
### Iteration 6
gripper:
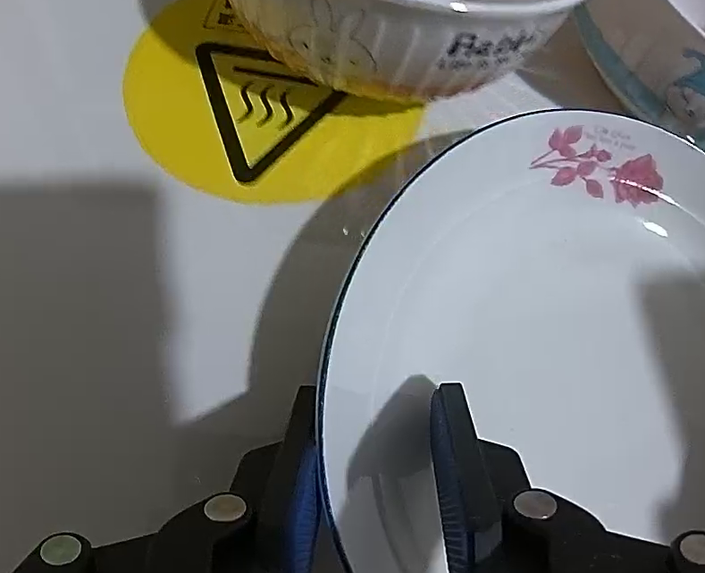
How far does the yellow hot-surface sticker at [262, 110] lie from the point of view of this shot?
6.2 inches
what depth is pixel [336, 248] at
5.8 inches

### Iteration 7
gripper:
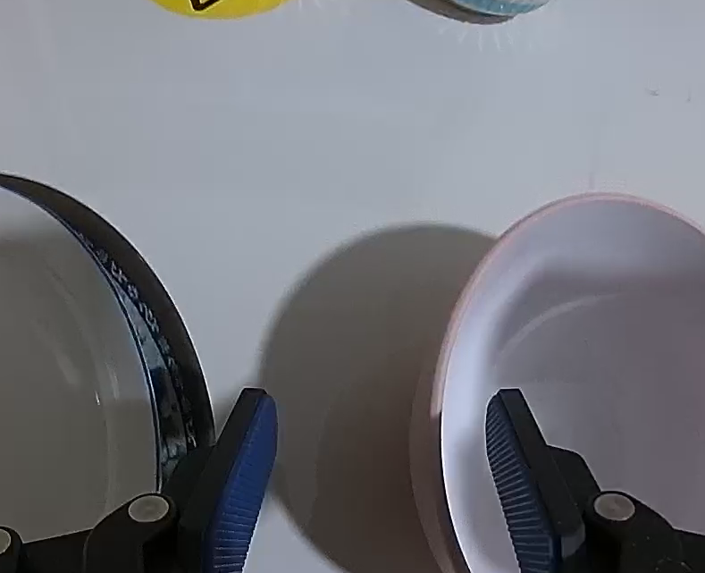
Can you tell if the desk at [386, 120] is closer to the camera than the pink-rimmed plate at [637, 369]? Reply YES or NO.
NO
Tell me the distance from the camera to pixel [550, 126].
11.0 inches
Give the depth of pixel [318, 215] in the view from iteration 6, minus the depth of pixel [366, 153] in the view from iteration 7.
-3.7 inches
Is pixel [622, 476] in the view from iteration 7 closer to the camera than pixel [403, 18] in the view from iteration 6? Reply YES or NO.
NO
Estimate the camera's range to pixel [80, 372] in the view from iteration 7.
6.4 inches
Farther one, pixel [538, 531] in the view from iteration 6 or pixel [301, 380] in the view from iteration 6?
pixel [301, 380] in the view from iteration 6
